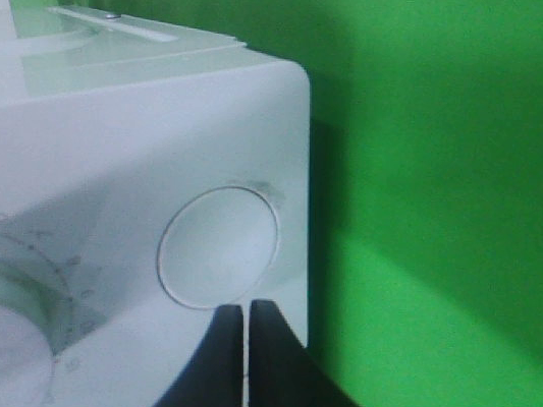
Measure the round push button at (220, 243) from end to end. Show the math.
Real size: about 3.5 cm
Edge pixels: (187, 306), (249, 188)
Size in pixels = sqrt((249 - 187)^2 + (306 - 188)^2) = 133 px
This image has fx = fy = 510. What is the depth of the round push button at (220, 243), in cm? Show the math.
Depth = focal length * real size / size in pixels = 510 * 3.5 / 133 = 13.4 cm
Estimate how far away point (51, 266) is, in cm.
11.2
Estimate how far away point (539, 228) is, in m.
0.096
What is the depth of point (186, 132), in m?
0.117
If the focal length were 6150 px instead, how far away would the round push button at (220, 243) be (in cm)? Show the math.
Depth = focal length * real size / size in pixels = 6150 * 3.5 / 133 = 161.8 cm
